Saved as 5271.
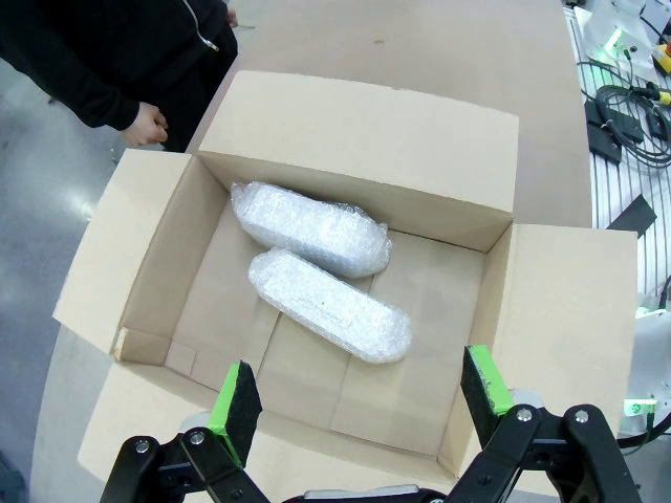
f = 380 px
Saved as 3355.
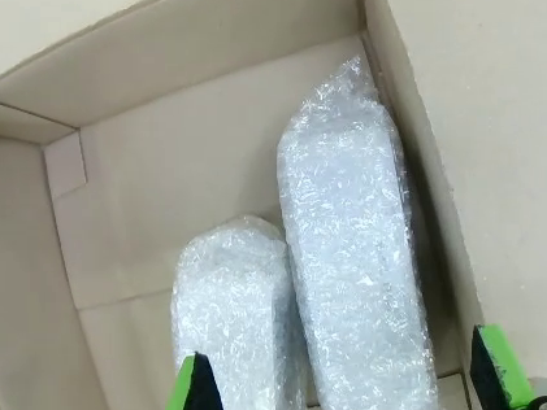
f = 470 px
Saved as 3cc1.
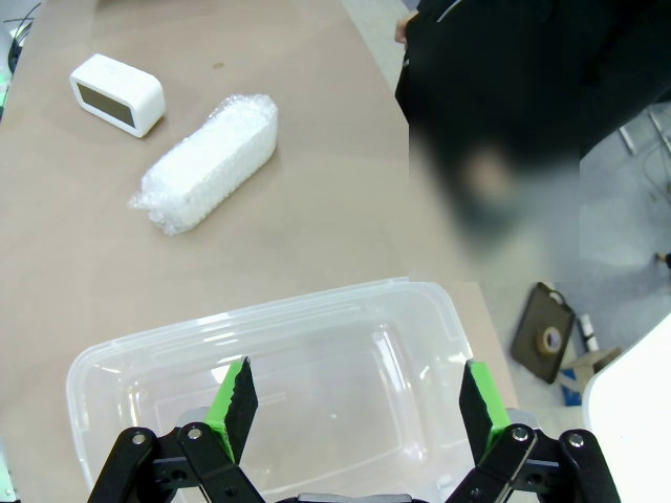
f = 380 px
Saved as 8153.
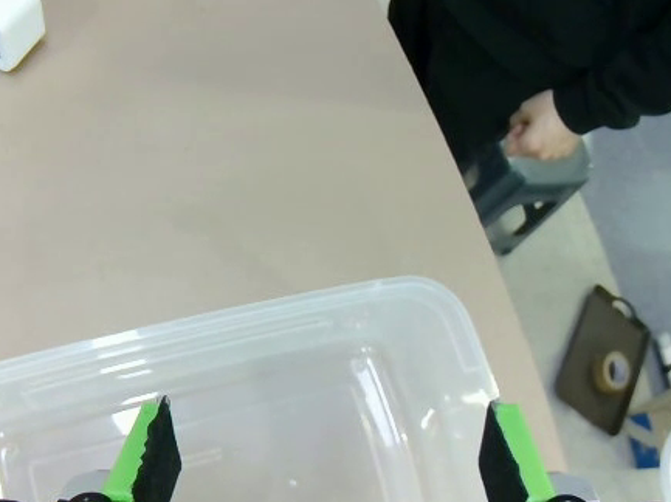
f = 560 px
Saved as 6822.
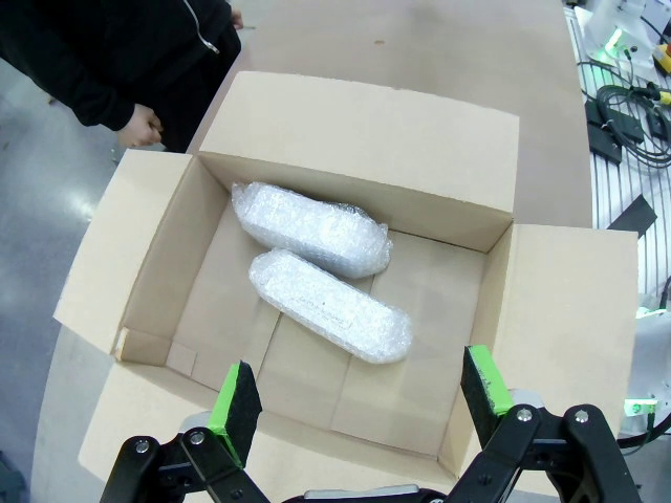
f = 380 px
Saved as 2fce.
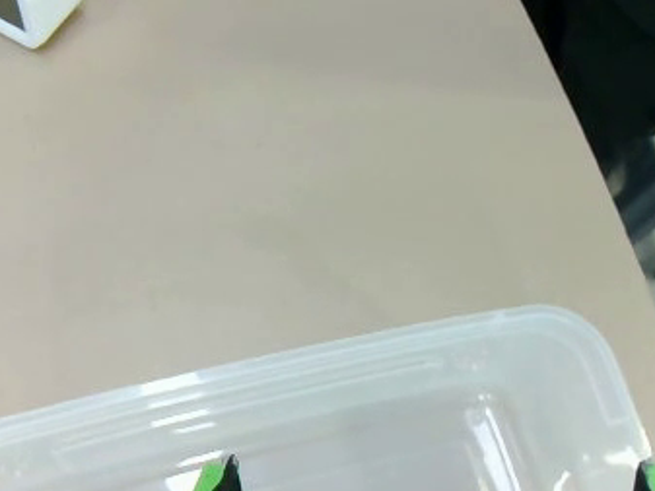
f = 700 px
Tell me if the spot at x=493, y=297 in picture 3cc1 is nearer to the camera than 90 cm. No
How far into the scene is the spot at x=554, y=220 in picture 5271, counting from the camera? It's roughly 44.1 cm from the lens.
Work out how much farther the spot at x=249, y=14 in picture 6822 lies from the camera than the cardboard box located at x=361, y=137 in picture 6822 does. By about 147.9 cm.
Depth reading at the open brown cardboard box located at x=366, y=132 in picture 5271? Depth: 37.7 cm.
